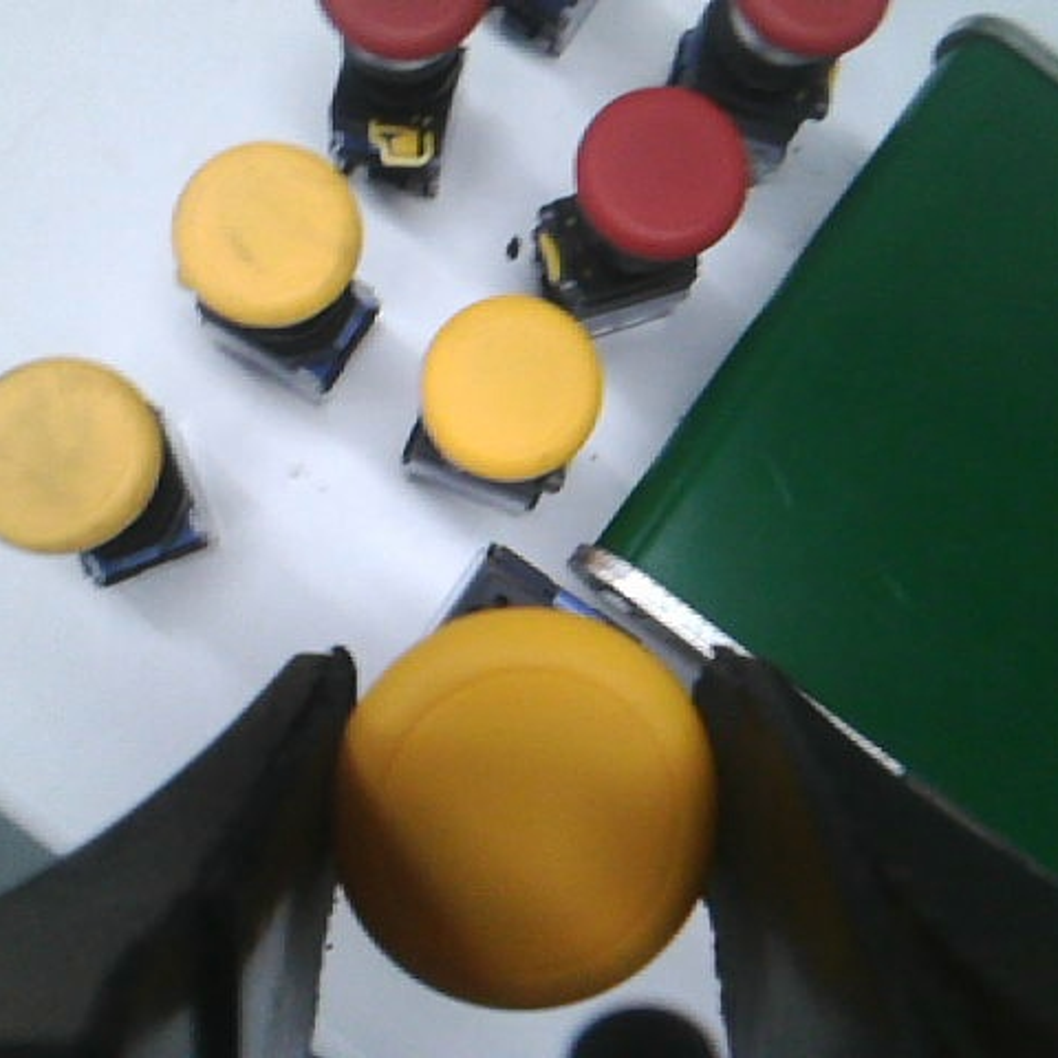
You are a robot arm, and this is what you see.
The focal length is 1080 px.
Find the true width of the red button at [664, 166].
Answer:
Roughly 3.7 cm.
